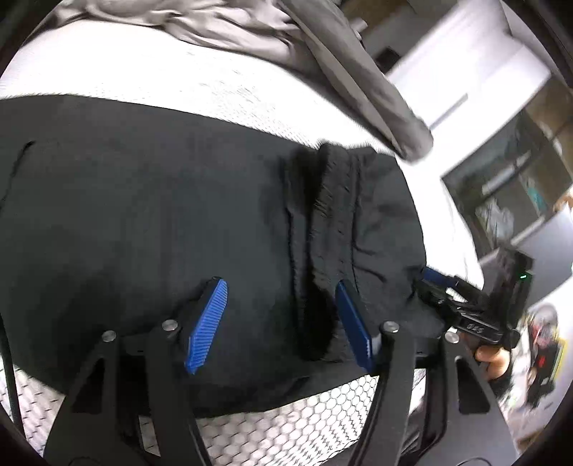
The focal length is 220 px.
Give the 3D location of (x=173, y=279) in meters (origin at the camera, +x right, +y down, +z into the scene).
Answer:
(-0.075, 0.033, 0.138)

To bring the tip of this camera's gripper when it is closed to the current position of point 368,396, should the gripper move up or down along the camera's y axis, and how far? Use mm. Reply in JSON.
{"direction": "down", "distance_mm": 138}

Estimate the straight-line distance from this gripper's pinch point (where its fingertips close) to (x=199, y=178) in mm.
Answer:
120

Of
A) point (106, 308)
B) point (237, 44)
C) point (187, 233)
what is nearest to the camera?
point (106, 308)

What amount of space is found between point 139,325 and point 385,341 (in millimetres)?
141

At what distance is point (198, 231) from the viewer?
16.3 centimetres

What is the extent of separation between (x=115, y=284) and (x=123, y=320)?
0.086 ft

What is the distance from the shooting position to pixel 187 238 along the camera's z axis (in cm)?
15.7

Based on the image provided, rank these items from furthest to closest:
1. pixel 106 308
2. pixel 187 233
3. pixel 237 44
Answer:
pixel 237 44 → pixel 187 233 → pixel 106 308

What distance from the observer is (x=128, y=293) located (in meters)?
0.121

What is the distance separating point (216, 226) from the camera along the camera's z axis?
17.2 cm

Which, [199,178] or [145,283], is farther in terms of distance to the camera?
[199,178]

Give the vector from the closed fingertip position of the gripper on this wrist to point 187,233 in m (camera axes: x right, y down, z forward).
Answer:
(-0.072, -0.034, 0.027)

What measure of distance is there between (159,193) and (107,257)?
6.9 centimetres

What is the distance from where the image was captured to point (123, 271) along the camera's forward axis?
0.415 ft

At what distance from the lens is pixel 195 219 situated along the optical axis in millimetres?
166

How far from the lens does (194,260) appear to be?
5.92 inches

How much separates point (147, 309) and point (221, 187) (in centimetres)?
11.9

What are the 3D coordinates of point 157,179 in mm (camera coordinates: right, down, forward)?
(-106, -45, 164)

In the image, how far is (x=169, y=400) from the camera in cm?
4.6

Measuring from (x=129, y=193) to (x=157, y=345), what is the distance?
12.9 cm

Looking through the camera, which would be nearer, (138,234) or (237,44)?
(138,234)

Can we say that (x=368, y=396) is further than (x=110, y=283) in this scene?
Yes

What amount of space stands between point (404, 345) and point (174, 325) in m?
0.095

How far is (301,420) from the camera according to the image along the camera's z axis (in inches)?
5.01

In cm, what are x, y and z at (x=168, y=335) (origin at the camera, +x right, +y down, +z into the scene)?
(-4.7, 4.2, 7.5)
